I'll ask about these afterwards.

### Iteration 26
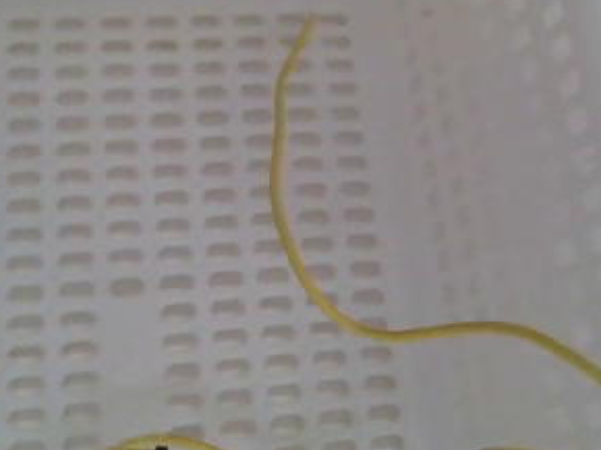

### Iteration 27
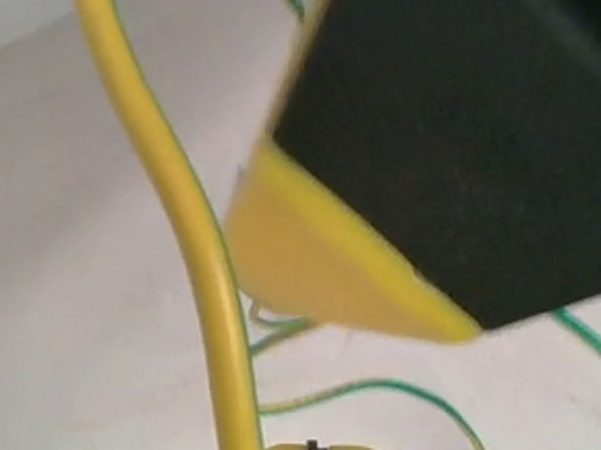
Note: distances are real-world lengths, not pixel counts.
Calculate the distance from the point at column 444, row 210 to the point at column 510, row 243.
9 millimetres
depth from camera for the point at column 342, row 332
327 millimetres
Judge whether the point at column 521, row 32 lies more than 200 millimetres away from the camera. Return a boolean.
false
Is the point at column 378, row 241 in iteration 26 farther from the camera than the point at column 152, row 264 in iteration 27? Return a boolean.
false
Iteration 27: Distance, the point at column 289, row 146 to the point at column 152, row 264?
251 millimetres
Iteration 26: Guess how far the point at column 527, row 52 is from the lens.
220 millimetres
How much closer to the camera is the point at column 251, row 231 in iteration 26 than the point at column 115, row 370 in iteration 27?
43 millimetres
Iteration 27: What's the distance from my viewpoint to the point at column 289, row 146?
90 millimetres
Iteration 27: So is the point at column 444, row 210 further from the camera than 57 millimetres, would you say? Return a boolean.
true
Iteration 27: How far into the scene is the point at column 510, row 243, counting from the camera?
92 millimetres
